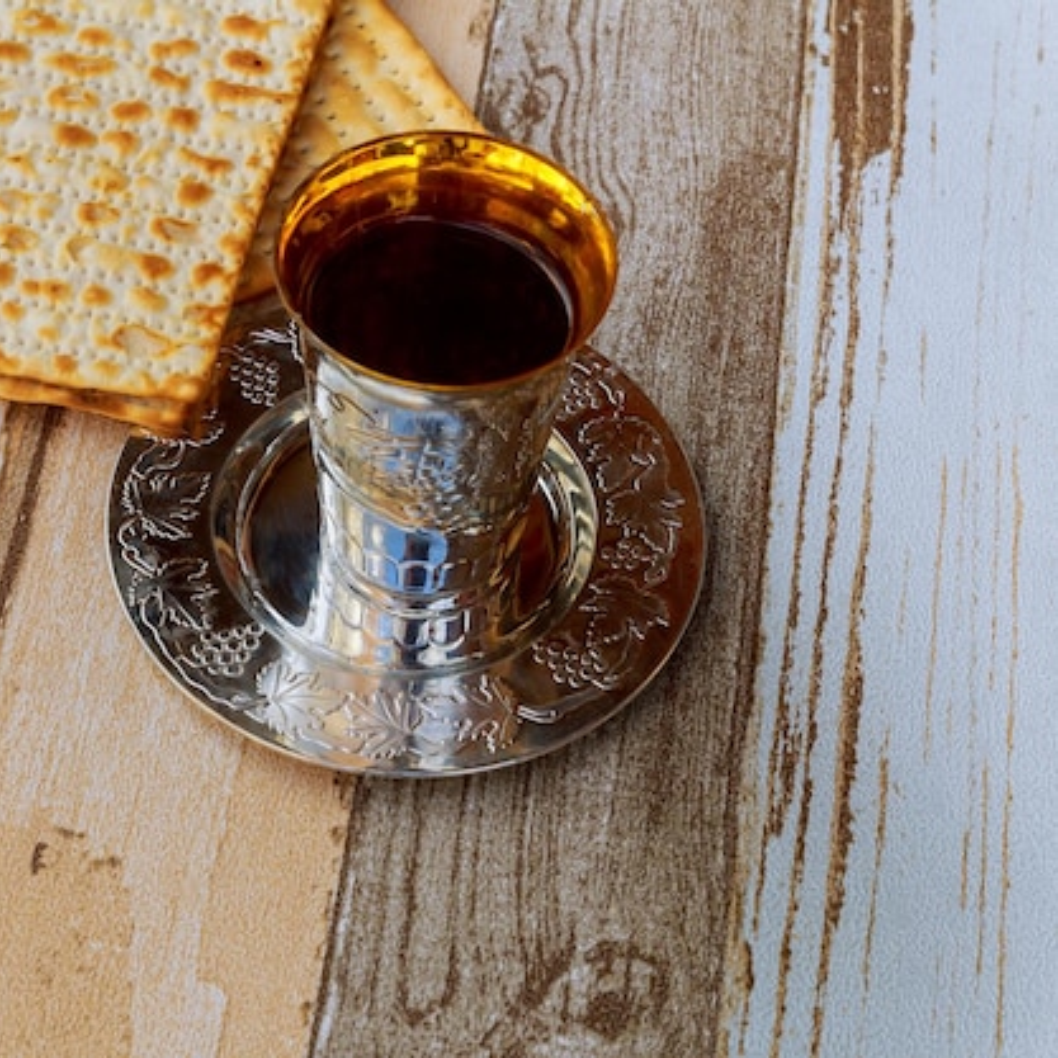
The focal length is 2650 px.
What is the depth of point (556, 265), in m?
0.558
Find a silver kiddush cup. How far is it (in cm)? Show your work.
Pixel: (437, 386)
Opposite edges: (417, 671), (452, 133)
Size in the image = sqrt((452 - 417)^2 + (671 - 133)^2) = 539 px
Physical size: about 11.4 cm
Distance from the camera = focal length * physical size / size in the image = 2650 * 11.4 / 539 = 56.0 cm
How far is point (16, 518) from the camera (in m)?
0.620
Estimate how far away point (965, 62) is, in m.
0.706
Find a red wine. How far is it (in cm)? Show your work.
Pixel: (437, 303)
Opposite edges: (308, 287), (569, 318)
Size in the image = sqrt((569 - 308)^2 + (318 - 287)^2) = 263 px
Physical size: about 5.5 cm
Distance from the camera = focal length * physical size / size in the image = 2650 * 5.5 / 263 = 55.4 cm
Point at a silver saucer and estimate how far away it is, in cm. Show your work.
Pixel: (262, 572)
Opposite edges: (110, 556), (698, 592)
Size in the image = sqrt((698 - 110)^2 + (592 - 556)^2) = 589 px
Physical size: about 13.3 cm
Distance from the camera = focal length * physical size / size in the image = 2650 * 13.3 / 589 = 59.8 cm
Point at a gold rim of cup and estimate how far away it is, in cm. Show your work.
Pixel: (463, 196)
Opposite edges: (290, 201), (615, 237)
Size in the image = sqrt((615 - 290)^2 + (237 - 201)^2) = 327 px
Physical size: about 6.9 cm
Distance from the camera = focal length * physical size / size in the image = 2650 * 6.9 / 327 = 55.9 cm
